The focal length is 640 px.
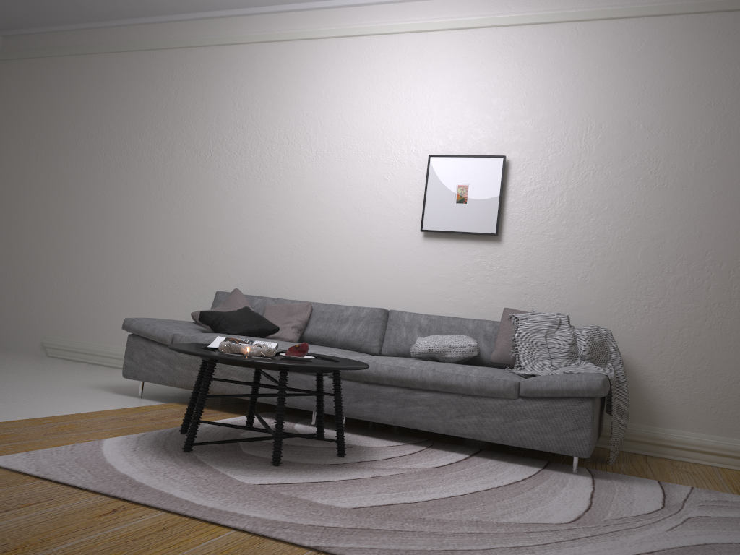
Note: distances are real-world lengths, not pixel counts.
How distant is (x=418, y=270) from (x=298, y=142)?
1.51 m

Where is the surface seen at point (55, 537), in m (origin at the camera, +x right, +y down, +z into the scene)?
(-0.89, 0.68, 1.67)

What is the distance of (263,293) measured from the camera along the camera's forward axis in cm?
520

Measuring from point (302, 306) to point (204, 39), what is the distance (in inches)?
108

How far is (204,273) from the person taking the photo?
543 cm

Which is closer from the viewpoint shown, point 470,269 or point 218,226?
point 470,269

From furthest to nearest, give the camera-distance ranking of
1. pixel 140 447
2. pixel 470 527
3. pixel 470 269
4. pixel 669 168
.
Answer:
pixel 470 269 > pixel 669 168 > pixel 140 447 > pixel 470 527

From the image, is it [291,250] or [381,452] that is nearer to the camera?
[381,452]

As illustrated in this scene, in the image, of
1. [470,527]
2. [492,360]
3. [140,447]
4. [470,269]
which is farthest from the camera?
[470,269]

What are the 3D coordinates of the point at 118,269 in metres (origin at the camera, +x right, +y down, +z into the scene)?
(-2.50, -0.08, 5.77)

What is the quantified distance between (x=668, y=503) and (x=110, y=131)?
5.54 meters

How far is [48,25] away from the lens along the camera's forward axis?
6.35 m

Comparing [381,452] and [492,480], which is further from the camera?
[381,452]

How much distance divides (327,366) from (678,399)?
2.49 m

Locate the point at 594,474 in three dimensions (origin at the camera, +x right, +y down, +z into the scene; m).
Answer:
(1.00, 0.99, 3.22)

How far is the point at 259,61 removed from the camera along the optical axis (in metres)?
5.46

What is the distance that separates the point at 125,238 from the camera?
19.0 ft

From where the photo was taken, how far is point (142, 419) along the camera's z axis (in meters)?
3.39

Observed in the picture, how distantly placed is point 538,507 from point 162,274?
4.16 meters

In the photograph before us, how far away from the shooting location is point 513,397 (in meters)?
3.26

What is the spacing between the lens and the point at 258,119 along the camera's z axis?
17.7ft

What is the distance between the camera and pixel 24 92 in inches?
254

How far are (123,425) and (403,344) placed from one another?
5.98 feet
